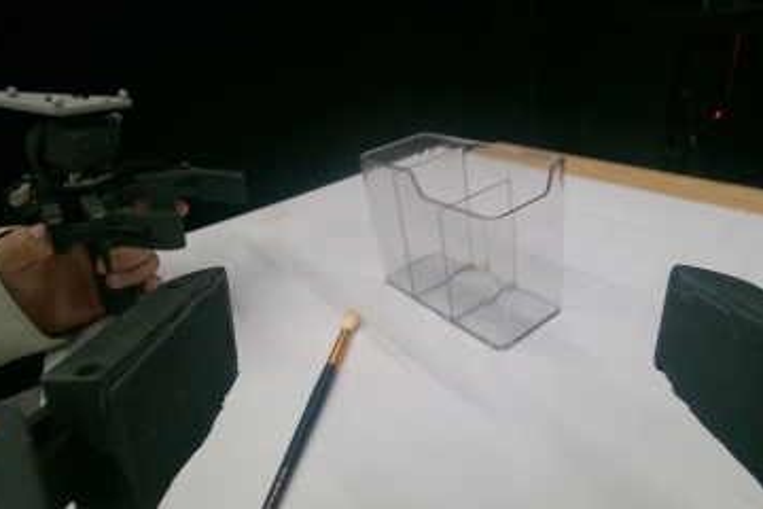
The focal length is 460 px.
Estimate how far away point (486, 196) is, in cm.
28.5
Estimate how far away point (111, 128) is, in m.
0.328
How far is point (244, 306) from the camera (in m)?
0.359
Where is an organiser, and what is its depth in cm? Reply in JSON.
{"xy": [469, 281], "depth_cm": 26.7}
